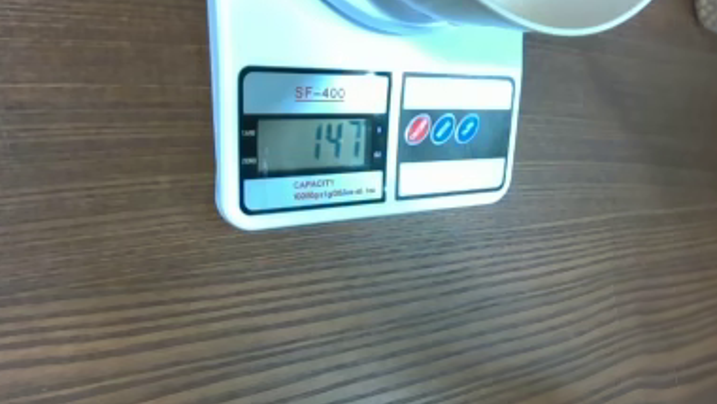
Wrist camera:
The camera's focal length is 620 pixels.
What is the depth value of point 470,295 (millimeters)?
323
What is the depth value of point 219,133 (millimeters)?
227
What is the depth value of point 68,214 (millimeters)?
218
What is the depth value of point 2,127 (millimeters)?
206
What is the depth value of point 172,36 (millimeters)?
233
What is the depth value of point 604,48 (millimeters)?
365
